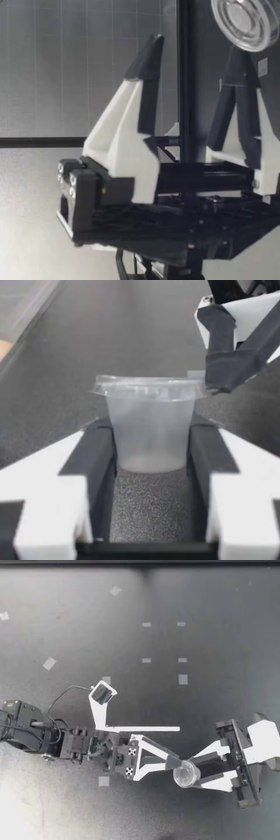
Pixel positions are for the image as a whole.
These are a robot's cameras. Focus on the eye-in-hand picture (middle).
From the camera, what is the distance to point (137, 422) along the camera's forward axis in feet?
0.35

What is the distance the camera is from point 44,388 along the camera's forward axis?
0.36 m

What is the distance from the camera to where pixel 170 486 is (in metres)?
0.25

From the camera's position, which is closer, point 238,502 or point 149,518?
point 238,502

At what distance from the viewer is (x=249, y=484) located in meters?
0.07

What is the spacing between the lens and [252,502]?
62 millimetres

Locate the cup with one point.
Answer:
(150, 426)

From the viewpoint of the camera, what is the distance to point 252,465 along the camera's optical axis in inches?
2.92

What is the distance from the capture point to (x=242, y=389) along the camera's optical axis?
1.032 ft

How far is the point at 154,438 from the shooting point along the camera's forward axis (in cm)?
10.7

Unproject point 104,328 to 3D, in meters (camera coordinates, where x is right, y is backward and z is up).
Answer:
(-0.040, -0.429, 0.106)

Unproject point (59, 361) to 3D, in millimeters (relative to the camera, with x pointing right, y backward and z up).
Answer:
(-84, -393, 62)

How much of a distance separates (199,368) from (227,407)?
0.06m

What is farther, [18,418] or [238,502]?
[18,418]

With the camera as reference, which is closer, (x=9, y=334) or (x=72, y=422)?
(x=72, y=422)

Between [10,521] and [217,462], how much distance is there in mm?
41

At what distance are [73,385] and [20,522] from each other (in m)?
0.31

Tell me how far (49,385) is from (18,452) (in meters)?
0.09
